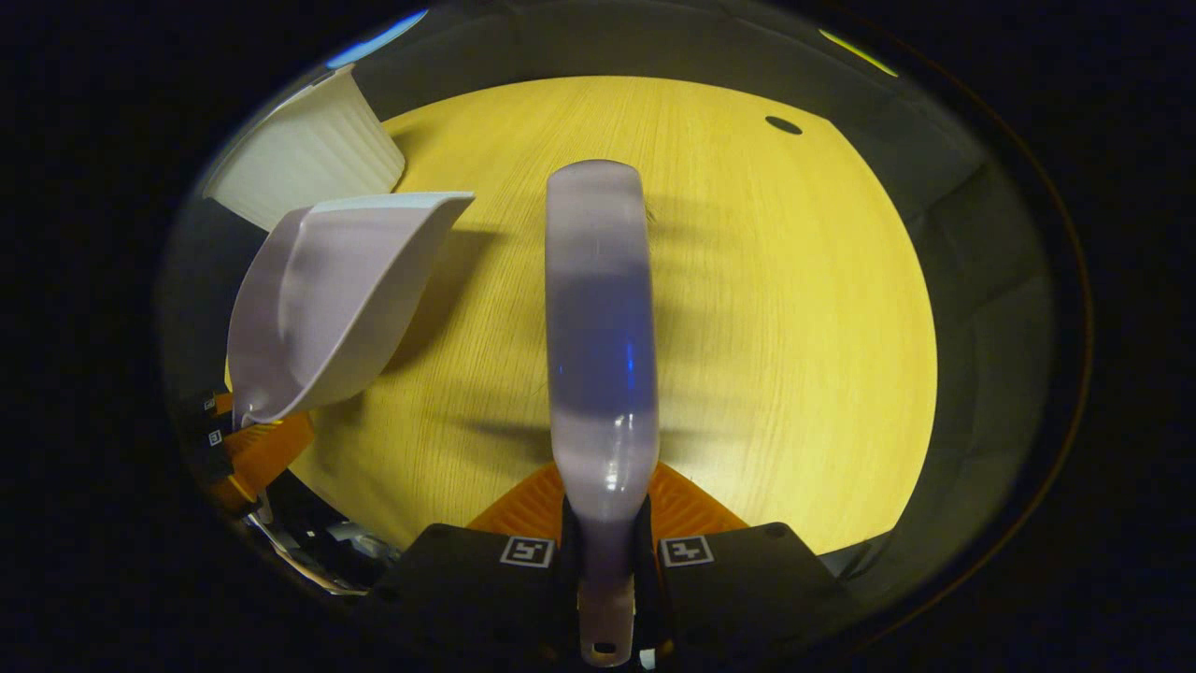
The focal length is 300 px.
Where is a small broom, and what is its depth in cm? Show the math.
Location: (598, 327)
Endpoints: (550, 417), (657, 412)
Size in the image = √((657 - 550)² + (417 - 412)²) = 107 px
Physical size ≈ 3.5 cm
Distance = focal length · physical size / size in the image = 300 · 3.5 / 107 = 9.8 cm
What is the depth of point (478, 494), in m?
0.158
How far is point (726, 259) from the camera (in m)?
0.173
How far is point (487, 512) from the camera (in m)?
0.084
